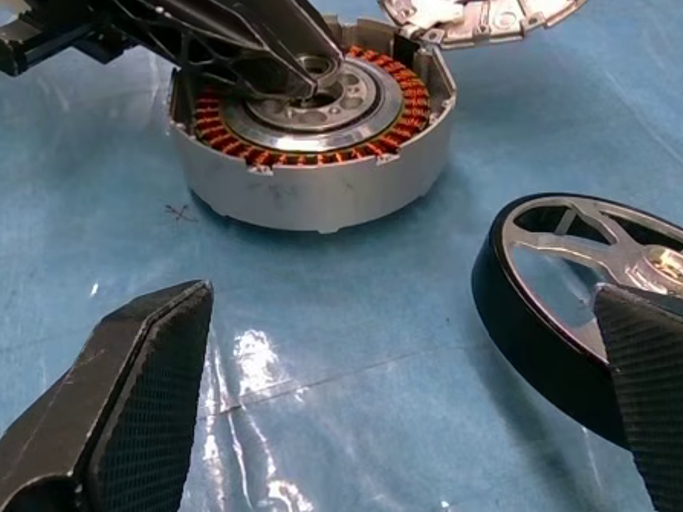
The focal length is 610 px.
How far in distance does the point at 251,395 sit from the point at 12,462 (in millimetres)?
108

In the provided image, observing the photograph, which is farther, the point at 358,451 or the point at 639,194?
the point at 639,194

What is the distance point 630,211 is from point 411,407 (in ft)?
0.289

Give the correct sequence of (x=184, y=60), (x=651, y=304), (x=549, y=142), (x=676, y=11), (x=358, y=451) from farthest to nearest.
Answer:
(x=676, y=11) → (x=549, y=142) → (x=184, y=60) → (x=358, y=451) → (x=651, y=304)

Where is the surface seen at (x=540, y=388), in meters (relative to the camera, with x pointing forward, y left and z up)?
(0.131, -0.043, -0.029)

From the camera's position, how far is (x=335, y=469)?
0.150 metres

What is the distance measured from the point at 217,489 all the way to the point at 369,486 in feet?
0.122

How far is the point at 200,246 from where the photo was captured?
202 mm

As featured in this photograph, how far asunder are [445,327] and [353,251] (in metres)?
0.041

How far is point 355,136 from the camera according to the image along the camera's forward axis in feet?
0.603

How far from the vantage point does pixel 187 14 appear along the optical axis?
0.580 ft

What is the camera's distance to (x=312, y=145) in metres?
0.181

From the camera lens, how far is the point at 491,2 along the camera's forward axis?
210 millimetres

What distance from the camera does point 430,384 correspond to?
16.5cm

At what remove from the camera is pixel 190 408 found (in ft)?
0.289

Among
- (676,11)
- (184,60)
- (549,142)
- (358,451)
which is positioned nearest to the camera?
(358,451)

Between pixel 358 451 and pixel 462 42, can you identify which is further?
pixel 462 42

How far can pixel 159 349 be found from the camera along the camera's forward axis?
0.076 meters

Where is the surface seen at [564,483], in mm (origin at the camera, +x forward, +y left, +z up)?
(146, -54, -55)

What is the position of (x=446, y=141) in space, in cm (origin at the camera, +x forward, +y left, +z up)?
(19.7, -3.5, 3.8)

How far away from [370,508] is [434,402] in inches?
1.29

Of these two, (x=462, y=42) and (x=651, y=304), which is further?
(x=462, y=42)

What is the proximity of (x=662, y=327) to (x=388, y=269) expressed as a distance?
0.374ft
